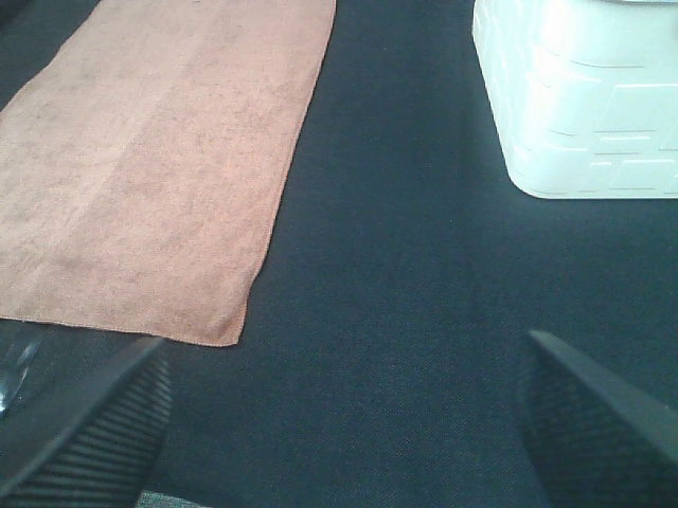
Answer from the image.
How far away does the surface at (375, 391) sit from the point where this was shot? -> Looking through the camera, the surface at (375, 391) is about 35.0 centimetres away.
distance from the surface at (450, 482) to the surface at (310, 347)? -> The surface at (450, 482) and the surface at (310, 347) sit about 12.2 centimetres from each other.
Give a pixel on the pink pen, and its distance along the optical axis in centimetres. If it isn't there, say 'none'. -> none
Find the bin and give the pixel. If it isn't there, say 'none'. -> (577, 95)
